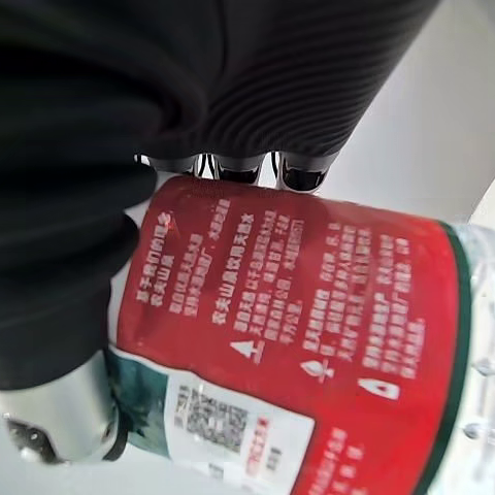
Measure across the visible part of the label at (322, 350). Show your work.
True span ≈ 7.1 cm
Edges: (120, 314), (451, 374)
Span in the image = √((451 - 120)² + (374 - 314)²) = 336 px
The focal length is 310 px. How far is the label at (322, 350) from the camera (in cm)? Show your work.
Distance from the camera = focal length × true span / span in the image = 310 × 7.1 / 336 = 6.6 cm
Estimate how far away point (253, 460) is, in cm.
6.9
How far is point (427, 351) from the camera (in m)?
0.065
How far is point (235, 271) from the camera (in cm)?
7.3
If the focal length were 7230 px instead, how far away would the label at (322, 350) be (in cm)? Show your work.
Distance from the camera = focal length × true span / span in the image = 7230 × 7.1 / 336 = 152.8 cm
